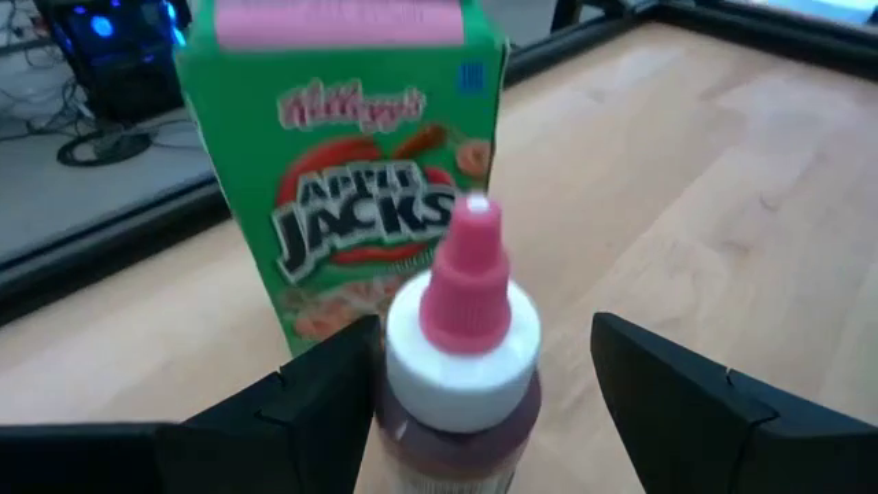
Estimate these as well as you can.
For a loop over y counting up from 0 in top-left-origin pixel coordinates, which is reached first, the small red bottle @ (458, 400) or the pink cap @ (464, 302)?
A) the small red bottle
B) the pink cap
B
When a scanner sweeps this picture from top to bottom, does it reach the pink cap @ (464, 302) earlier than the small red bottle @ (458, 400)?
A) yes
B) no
A
